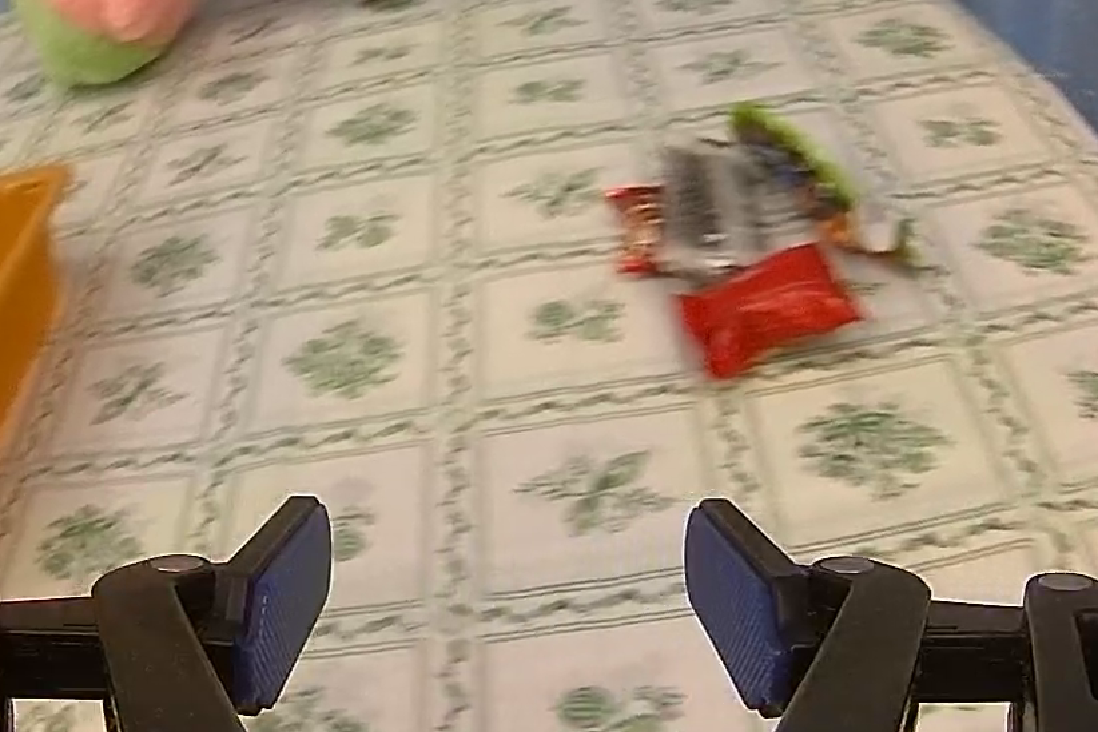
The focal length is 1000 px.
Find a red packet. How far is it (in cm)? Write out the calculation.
Pixel: (763, 305)
Edges: (691, 344), (835, 277)
Apparent size = √((835 − 691)² + (344 − 277)²) = 159 px
True size ≈ 6.1 cm
Depth = focal length × true size / apparent size = 1000 × 6.1 / 159 = 38.4 cm
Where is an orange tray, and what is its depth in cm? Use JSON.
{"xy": [3, 317], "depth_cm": 42.4}
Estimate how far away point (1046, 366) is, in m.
0.34
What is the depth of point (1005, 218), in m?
0.41
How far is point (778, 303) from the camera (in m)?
0.36
